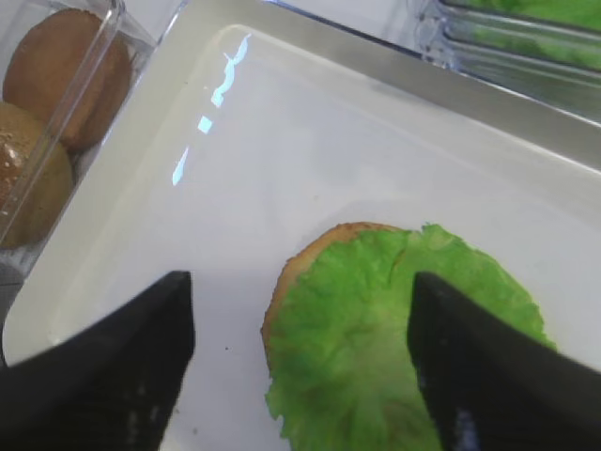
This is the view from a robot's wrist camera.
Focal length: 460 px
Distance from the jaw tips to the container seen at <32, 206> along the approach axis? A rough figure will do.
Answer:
0.15 meters forward.
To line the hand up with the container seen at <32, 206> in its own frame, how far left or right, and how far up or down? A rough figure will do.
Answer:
Move the gripper 0.16 meters to the left and 0.03 meters down.
